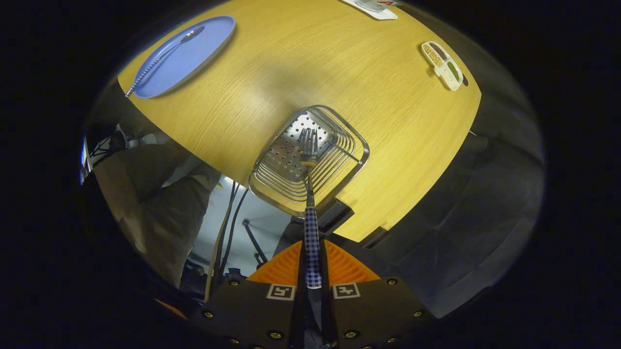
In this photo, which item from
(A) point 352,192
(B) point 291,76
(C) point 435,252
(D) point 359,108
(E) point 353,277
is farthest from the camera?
(C) point 435,252

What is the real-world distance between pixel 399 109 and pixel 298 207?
0.279 meters

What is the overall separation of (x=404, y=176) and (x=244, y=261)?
1.717 m

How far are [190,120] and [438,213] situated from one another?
29.34 inches

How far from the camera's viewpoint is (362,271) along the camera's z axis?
0.274ft

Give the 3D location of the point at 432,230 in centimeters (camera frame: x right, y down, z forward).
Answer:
(45.1, 21.5, 45.5)

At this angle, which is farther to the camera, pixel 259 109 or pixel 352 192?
pixel 352 192

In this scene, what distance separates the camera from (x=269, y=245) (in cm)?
125.0

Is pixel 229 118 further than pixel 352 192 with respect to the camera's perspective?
No

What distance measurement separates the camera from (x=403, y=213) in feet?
1.167

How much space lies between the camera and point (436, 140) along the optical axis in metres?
0.261

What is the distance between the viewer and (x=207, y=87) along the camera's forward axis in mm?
153

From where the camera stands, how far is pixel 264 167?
0.240 meters

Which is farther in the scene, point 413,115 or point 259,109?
point 413,115

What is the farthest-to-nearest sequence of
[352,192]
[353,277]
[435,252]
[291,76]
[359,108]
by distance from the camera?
[435,252] > [352,192] > [359,108] > [291,76] > [353,277]

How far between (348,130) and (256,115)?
0.457 feet

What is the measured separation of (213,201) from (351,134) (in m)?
1.165

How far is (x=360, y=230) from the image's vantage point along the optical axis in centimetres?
35.4

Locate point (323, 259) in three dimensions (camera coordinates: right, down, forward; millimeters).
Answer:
(7, 66, 103)

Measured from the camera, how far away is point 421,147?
10.44 inches

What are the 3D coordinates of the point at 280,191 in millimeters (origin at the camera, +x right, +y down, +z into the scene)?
(-58, 20, 269)

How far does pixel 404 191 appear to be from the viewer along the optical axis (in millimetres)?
317

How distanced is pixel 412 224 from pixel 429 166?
32.3cm
